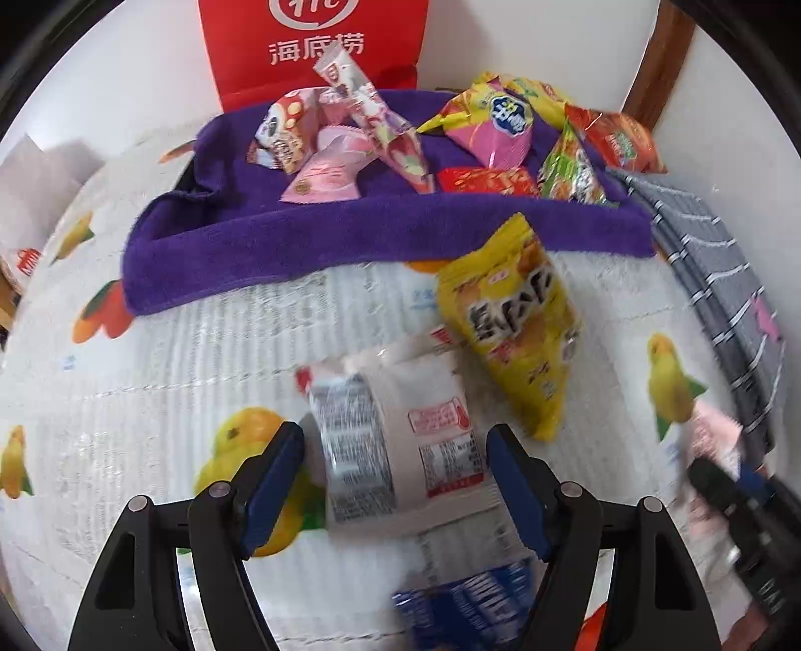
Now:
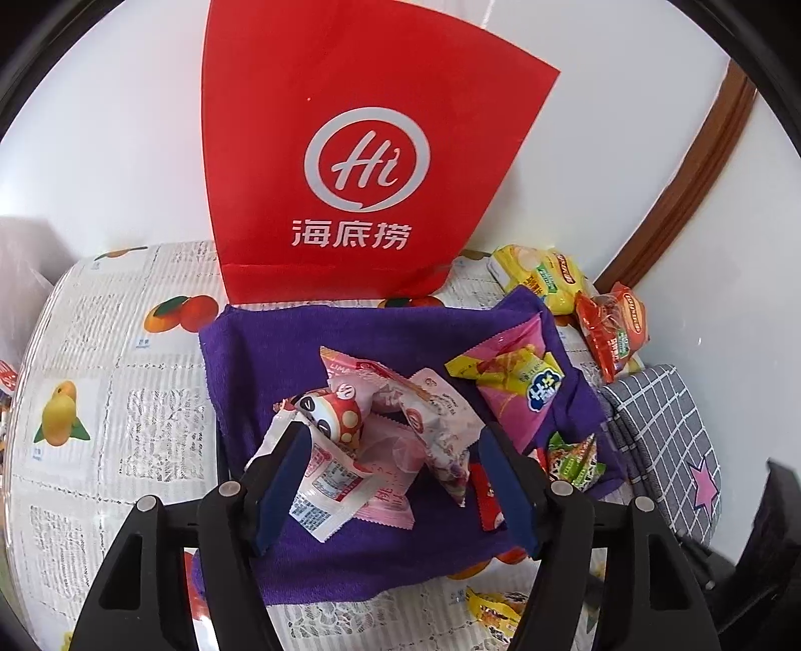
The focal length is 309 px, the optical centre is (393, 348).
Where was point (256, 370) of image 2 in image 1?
[239, 144]
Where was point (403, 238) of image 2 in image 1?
[360, 44]
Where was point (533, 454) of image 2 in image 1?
[513, 169]
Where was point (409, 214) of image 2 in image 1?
[358, 25]
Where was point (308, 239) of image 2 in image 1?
[283, 57]
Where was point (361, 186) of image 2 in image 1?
[313, 10]
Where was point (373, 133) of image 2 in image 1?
out of view
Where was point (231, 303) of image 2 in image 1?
hidden
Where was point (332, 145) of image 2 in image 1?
out of view
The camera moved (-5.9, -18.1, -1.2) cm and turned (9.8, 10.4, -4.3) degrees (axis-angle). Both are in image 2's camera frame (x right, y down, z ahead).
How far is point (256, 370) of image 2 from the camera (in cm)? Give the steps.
In image 1: (239, 144)
Lens distortion: too large to triangulate
Depth by eye ≈ 22.6 cm
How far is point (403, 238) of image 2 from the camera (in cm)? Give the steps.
In image 1: (360, 44)
Lens distortion: too large to triangulate
Depth by eye ≈ 24.7 cm
